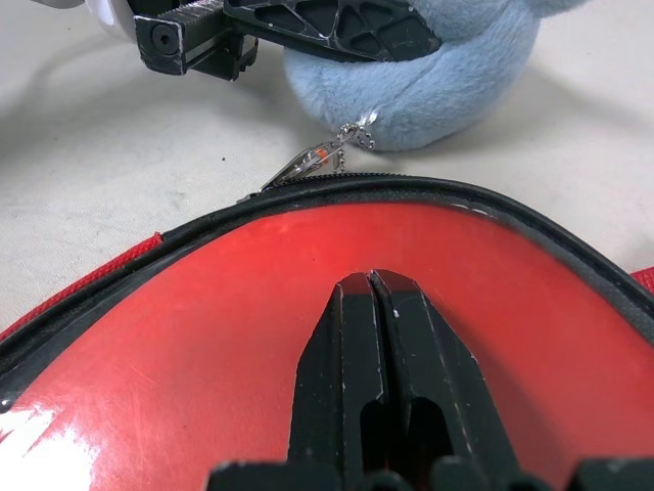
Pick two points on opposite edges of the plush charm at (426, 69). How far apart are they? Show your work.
Actual size ≈ 7.5 cm
Endpoints: (312, 115), (538, 25)
Apparent size = √((538 − 312)² + (115 − 25)²) = 243 px
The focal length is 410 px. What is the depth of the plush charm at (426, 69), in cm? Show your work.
Distance from the camera = focal length × actual size / apparent size = 410 × 7.5 / 243 = 12.7 cm
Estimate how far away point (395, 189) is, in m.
0.13
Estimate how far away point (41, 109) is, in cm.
20.4
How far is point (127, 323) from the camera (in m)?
0.10
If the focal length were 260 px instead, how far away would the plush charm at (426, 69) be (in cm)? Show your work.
Distance from the camera = focal length × actual size / apparent size = 260 × 7.5 / 243 = 8.0 cm
